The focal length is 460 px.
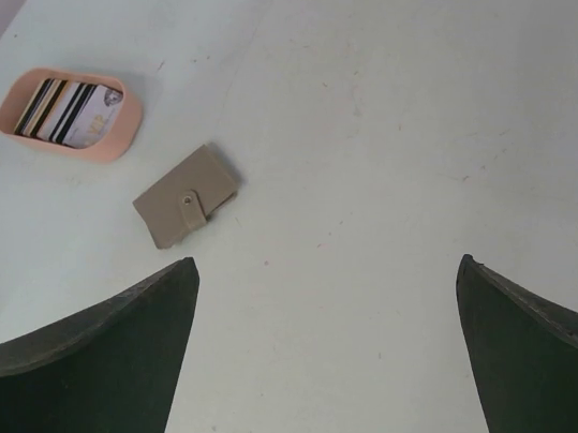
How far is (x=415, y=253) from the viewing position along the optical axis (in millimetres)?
425

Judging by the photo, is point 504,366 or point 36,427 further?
point 504,366

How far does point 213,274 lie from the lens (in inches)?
19.25

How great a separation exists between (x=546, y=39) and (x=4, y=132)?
0.647 metres

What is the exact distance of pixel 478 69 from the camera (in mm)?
468

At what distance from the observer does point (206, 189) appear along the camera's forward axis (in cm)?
51.0

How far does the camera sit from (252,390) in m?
0.434

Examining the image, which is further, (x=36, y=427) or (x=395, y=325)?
(x=395, y=325)

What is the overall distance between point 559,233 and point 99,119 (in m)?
0.526

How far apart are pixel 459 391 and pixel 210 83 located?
1.454 feet

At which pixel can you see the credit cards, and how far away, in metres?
[70,110], 0.604 metres

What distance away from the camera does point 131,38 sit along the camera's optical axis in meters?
0.657

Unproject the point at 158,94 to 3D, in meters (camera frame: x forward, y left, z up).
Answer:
(0.603, 0.164, 0.154)

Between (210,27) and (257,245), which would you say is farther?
(210,27)

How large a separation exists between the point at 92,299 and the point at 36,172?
208 mm

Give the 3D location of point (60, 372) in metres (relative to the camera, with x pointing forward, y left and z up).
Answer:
(0.077, 0.036, -0.025)

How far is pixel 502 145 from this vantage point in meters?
0.432

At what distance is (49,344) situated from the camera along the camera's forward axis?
3.34 inches

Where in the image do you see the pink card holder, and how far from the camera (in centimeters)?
(86, 150), 56.2 centimeters

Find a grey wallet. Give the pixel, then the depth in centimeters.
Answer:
(188, 196), 50.8 centimeters
